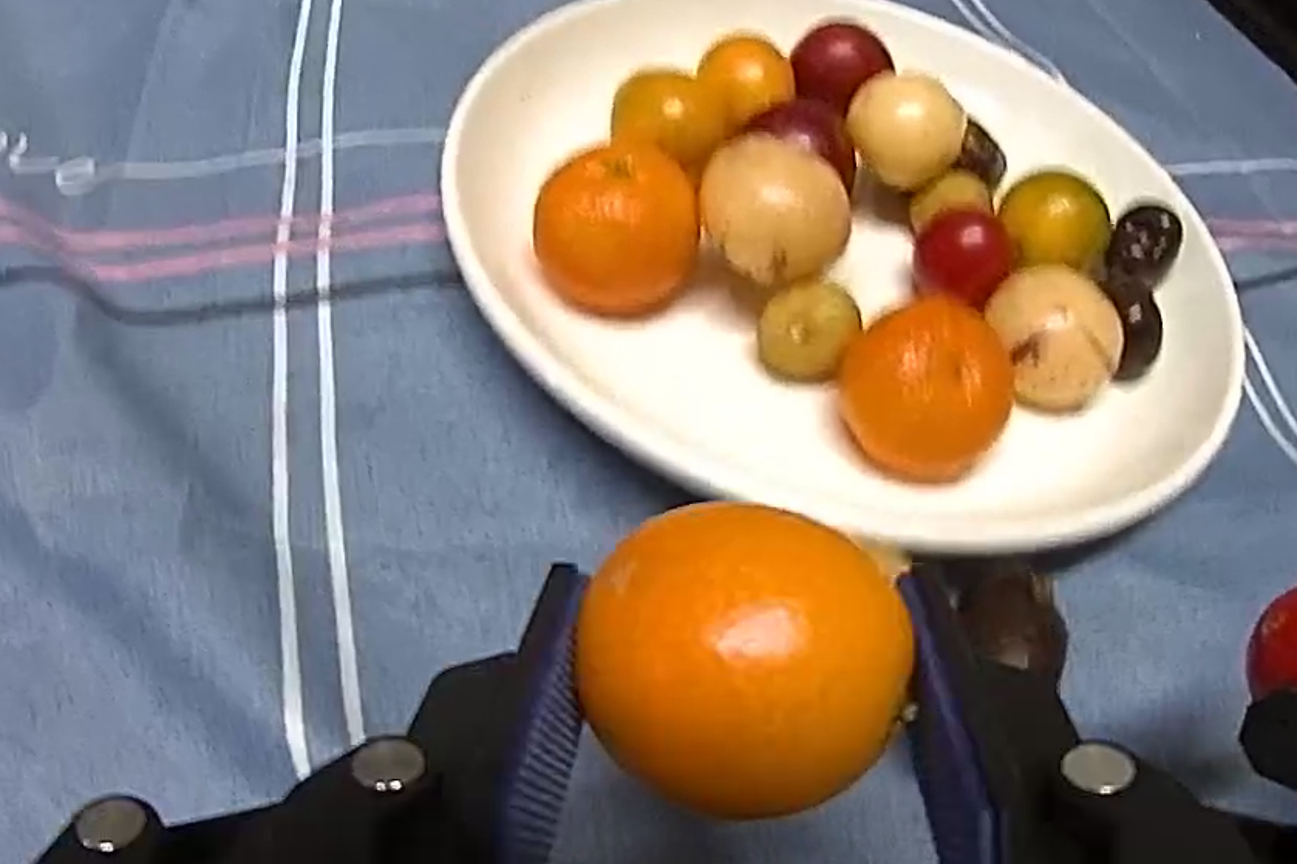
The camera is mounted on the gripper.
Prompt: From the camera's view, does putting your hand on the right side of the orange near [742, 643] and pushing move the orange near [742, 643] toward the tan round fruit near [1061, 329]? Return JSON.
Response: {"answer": "no"}

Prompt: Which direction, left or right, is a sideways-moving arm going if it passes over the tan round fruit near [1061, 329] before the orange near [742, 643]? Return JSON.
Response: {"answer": "left"}

